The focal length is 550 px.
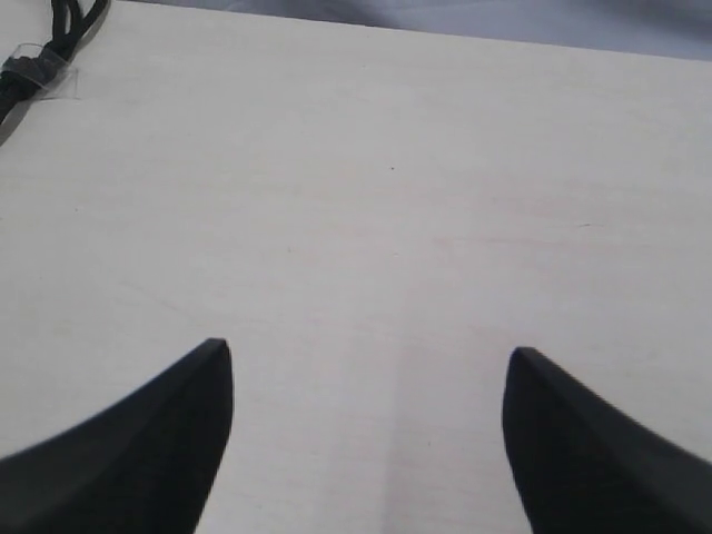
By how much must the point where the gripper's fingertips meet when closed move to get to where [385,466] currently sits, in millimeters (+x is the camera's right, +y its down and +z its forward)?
(13, 72, 143)

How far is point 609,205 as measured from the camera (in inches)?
14.01

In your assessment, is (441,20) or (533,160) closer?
(533,160)

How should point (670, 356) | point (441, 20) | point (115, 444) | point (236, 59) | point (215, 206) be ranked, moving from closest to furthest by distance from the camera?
point (115, 444) < point (670, 356) < point (215, 206) < point (236, 59) < point (441, 20)

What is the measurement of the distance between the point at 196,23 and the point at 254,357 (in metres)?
0.288

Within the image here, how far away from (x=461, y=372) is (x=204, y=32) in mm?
325

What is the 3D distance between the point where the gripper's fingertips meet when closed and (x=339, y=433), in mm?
162

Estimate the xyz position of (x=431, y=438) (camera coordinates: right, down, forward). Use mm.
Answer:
(38, 95, 271)

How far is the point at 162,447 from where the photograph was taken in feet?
0.273

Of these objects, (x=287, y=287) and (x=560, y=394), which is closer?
(x=560, y=394)

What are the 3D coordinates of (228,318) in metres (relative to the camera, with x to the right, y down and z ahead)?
(-0.069, 0.040, 0.302)

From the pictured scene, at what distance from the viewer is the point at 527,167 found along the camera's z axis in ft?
1.217

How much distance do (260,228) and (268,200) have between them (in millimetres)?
22

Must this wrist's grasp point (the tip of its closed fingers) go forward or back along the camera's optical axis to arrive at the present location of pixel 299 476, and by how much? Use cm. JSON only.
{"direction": "forward", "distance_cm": 14.0}

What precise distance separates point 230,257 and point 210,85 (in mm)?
150

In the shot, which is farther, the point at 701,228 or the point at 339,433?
the point at 701,228

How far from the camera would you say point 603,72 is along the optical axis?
1.401 ft

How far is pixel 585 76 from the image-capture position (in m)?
0.425

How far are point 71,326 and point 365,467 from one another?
6.77 inches

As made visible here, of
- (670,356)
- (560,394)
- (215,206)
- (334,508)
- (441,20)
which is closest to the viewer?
(560,394)

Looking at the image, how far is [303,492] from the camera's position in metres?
0.256

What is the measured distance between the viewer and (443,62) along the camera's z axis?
0.427m

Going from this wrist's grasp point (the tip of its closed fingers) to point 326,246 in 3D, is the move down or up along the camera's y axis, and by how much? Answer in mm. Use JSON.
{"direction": "up", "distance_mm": 33}

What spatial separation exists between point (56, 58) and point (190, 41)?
95 millimetres

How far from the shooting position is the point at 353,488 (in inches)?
10.14

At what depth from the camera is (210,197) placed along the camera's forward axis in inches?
13.66

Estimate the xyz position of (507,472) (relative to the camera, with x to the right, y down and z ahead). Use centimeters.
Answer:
(7.3, 10.8, 26.4)
